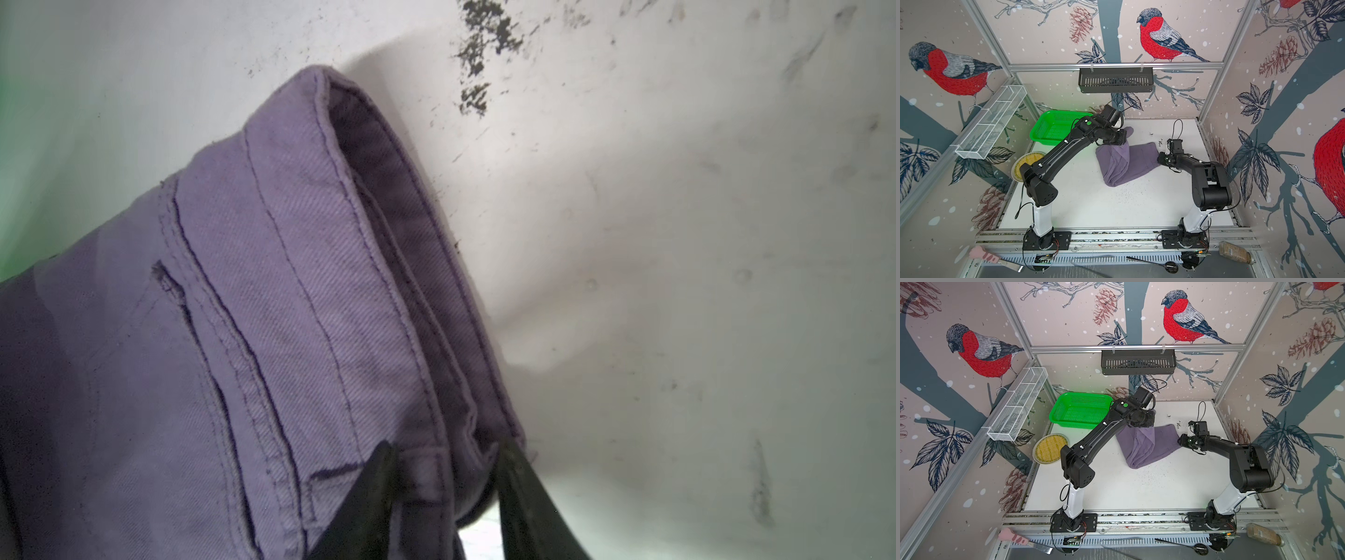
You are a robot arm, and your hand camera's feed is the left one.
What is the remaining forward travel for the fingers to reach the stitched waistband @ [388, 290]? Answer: Estimated 20 millimetres.
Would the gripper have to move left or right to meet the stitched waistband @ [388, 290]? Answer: Left, judging by the image.
